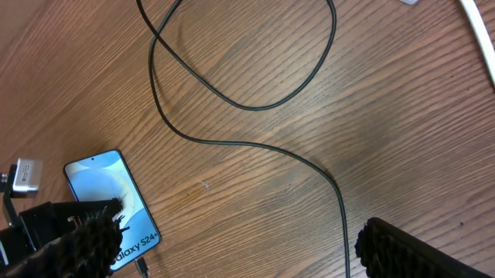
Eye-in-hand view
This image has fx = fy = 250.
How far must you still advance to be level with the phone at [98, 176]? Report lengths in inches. 9.2
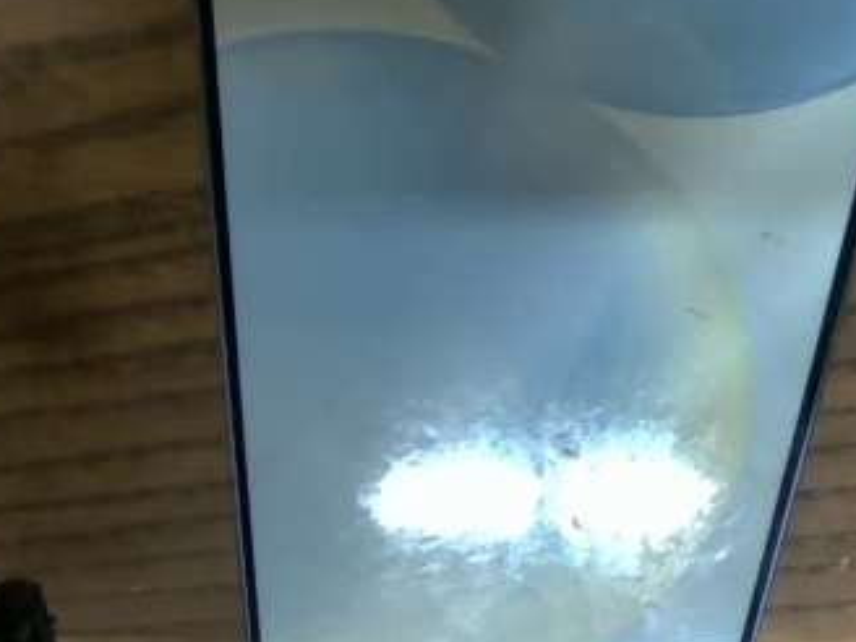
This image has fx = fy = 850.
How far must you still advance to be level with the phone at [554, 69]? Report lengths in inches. 0.9
